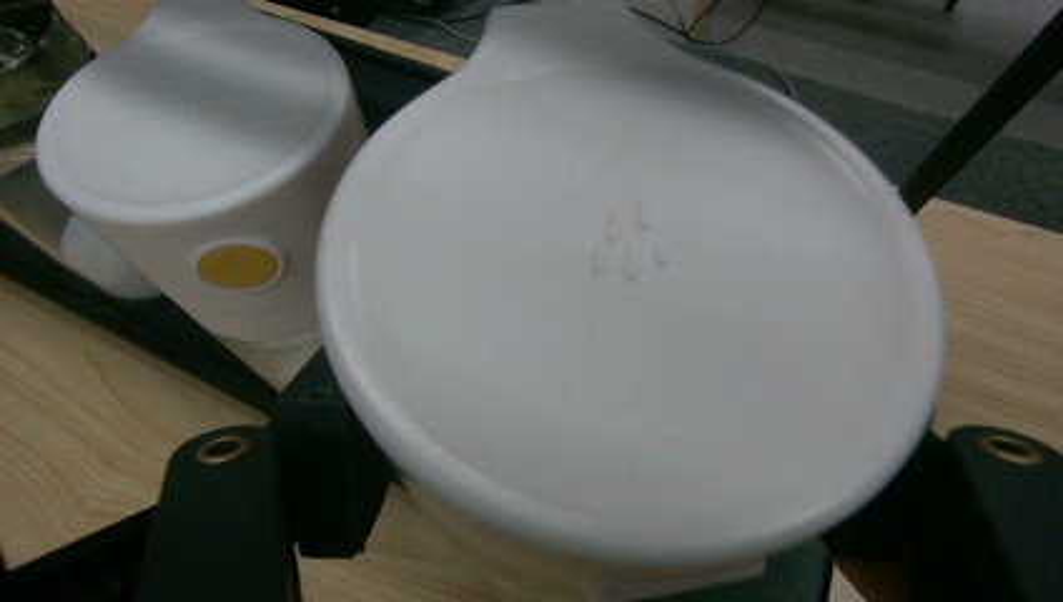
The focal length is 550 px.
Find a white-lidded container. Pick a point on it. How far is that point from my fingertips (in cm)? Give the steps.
Where the fingertips would meet: at (573, 332), depth ≈ 11.2 cm
White-lidded container: at (201, 136), depth ≈ 10.4 cm
Forward = object depth - fingertip depth = 10.4 - 11.2 = -0.8 cm
Right of the fingertips ≈ -7.2 cm
Down from the fingertips ≈ -3.8 cm
Total distance = √(forward² + right² + down²) = √((-0.8)² + (-7.2)² + (-3.8)²) = 8.2 cm
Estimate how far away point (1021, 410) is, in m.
0.226
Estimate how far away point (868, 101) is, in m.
1.332
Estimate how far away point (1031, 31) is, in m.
1.463
